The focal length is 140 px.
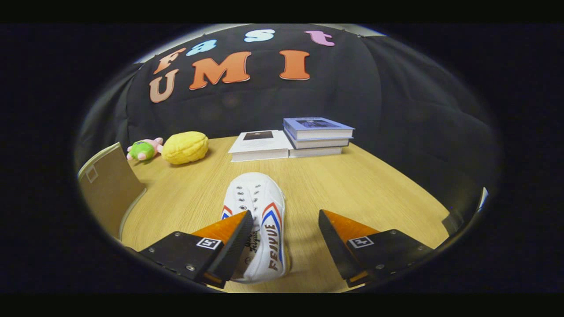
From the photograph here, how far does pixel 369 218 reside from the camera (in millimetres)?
178

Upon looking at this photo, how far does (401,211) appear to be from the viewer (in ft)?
0.571

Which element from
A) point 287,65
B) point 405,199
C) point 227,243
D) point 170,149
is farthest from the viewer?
point 287,65

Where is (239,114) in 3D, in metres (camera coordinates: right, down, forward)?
(-0.251, -0.311, 0.708)

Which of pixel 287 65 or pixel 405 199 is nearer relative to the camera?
pixel 405 199

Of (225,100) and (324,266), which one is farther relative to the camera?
(225,100)

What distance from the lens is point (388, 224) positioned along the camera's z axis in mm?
157

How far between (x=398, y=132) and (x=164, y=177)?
1.143 m

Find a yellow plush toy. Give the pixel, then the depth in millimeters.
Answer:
[185,147], 330 millimeters

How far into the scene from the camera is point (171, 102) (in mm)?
589

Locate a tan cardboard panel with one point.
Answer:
[108,185]

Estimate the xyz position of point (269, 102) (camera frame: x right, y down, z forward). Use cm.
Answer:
(-9.0, -37.9, 69.9)

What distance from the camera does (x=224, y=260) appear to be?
0.063 metres

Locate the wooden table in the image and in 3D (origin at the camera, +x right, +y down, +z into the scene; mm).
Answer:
(361,185), at (153, 48, 261)

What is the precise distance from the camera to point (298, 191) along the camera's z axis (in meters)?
0.256

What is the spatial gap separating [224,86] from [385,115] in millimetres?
975

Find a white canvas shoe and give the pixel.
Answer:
(260, 207)

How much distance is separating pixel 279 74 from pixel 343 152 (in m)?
0.590

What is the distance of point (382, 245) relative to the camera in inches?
2.32

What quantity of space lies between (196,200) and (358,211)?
0.937 ft

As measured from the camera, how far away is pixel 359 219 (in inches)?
7.07

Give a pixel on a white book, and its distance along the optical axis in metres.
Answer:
(260,145), 0.426 metres
